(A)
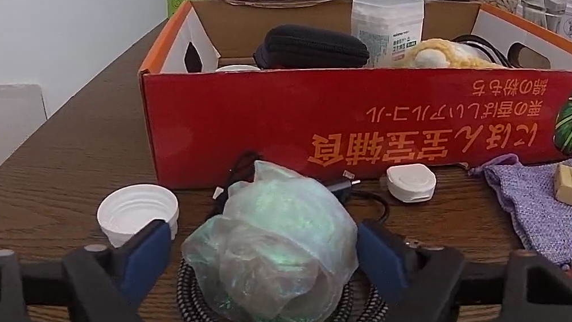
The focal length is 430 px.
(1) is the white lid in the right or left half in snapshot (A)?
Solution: Left.
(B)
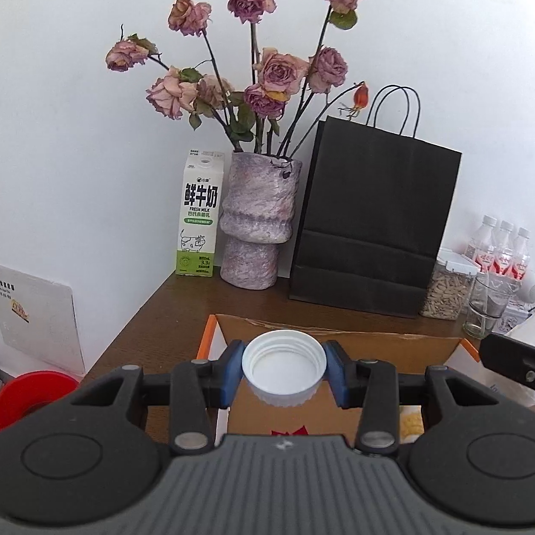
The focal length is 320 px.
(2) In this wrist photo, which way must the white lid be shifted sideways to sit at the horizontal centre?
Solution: Left.
